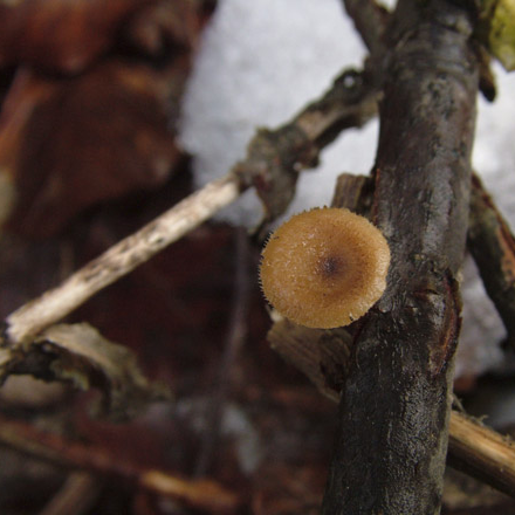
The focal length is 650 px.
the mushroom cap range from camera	0.069 metres.
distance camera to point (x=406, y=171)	0.077 metres.
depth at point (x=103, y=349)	0.086 metres.
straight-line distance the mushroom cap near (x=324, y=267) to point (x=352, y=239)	0.004 metres.
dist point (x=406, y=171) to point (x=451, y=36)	0.022 metres.
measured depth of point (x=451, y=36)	0.086 metres.
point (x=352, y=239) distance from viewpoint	0.069 metres.
